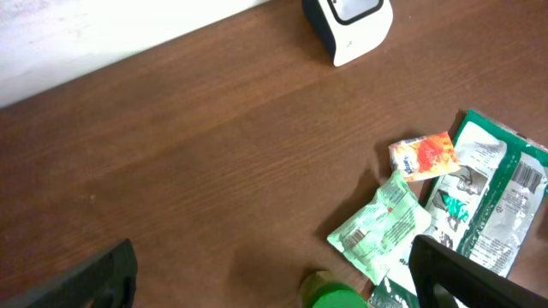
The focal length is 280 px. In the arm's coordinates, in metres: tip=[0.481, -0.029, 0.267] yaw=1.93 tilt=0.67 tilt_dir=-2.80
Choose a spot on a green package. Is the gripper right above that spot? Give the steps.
Green package: pixel (372, 239)
Where the gripper would land: (271, 225)
Error right in the picture ≈ 0.123 m
Error up in the picture ≈ -0.014 m
Picture right, in the arm's axes = (cos(yaw), sin(yaw)) = (cos(1.93), sin(1.93)) = (-0.352, 0.936)
Picture up, in the arm's axes = (-sin(yaw), cos(yaw)) = (-0.936, -0.352)
Move = error right × picture right + error up × picture up = 0.123 × (-0.352, 0.936) + (-0.014) × (-0.936, -0.352) = (-0.030, 0.120) m
Target = tip + move = (0.481, -0.029) + (-0.030, 0.120) = (0.451, 0.091) m
Distance to move = √((-0.030)² + 0.120²) = 0.124 m
Lined up (within 0.02 m)? 0.124 ≥ 0.02, so no
